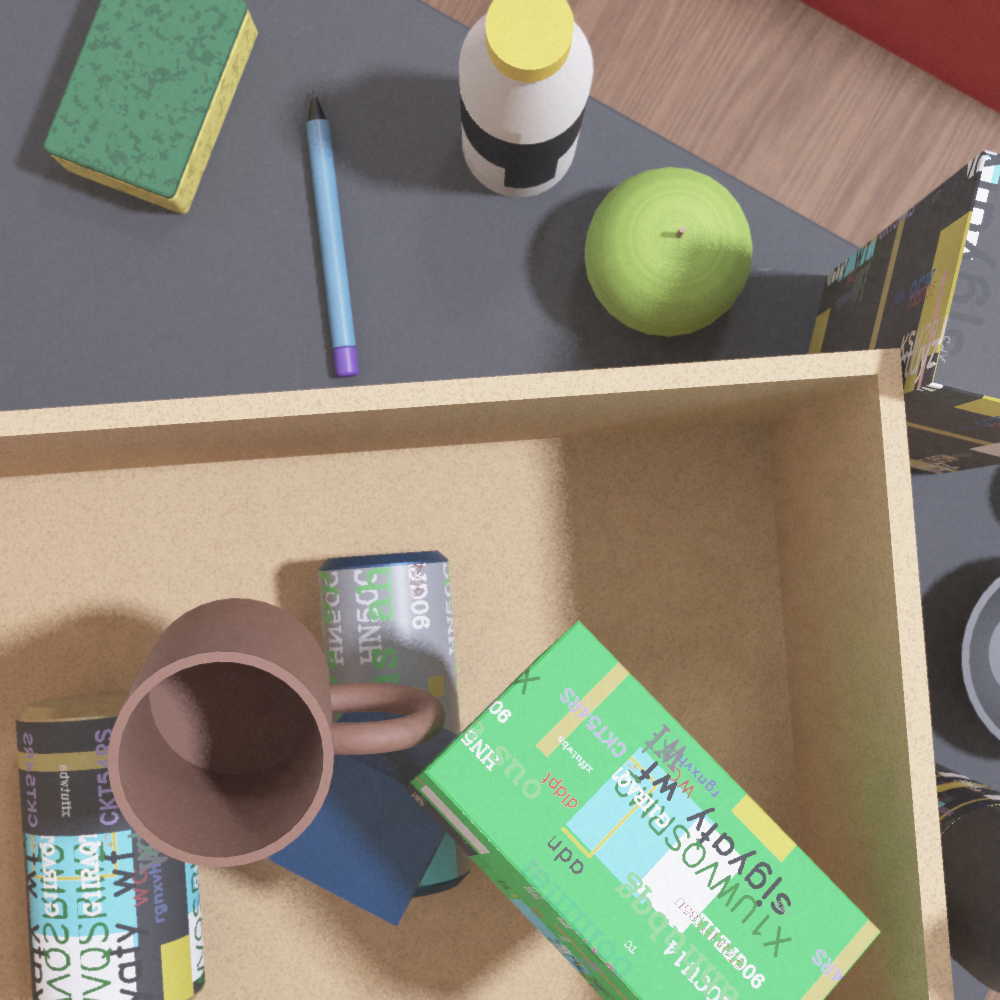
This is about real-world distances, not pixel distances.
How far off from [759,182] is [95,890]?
893 millimetres

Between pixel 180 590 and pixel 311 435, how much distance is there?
0.130 metres

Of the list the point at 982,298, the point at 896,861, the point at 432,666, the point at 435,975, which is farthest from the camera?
the point at 435,975

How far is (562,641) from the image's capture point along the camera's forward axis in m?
0.431

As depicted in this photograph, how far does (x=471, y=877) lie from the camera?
0.594 meters

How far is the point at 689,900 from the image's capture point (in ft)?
1.365

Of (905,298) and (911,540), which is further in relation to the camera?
(905,298)

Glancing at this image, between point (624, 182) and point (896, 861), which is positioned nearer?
point (896, 861)

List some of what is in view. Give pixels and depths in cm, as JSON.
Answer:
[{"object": "mug", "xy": [244, 733], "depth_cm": 49.2}, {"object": "can", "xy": [97, 869], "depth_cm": 52.7}]

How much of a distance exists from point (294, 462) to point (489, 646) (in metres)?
0.114

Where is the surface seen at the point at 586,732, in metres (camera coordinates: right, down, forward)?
(0.026, 0.070, 0.425)

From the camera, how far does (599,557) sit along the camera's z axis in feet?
1.967

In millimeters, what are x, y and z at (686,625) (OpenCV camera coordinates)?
(80, 54, 599)

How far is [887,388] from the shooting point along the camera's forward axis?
436mm

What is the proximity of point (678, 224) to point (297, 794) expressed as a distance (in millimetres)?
261

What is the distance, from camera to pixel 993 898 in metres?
0.441

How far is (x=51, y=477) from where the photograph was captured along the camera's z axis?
23.52 inches

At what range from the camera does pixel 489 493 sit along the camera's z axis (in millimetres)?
600
